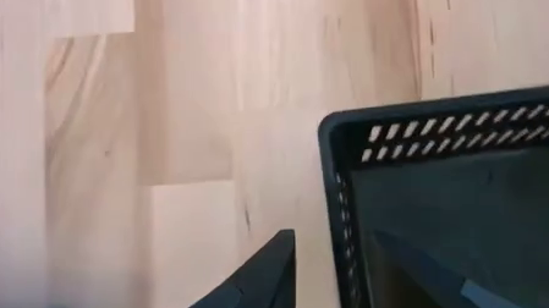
Query: The point at [531, 193] — depth (cm)? Roughly is fine. Don't use digits.
Result: Eighteen centimetres.
Query: From where this photo was taken, how far away is the point at [207, 194] (cm)? Roughly is fine. Don't use digits.
Result: Nineteen centimetres.
Query: What's the camera's distance to the point at [127, 226] (cm)? Roughly is fine. Don't use digits.
Result: Nineteen centimetres.
Query: Where along the depth axis is the point at [432, 64], counting from the camera (cm)? Roughly is fine. Don't use digits.
Result: Twenty centimetres.
Query: What's the z-distance of the point at [373, 199] from the camera (cm)? Roughly is fine. Don't use digits.
Result: Eighteen centimetres.
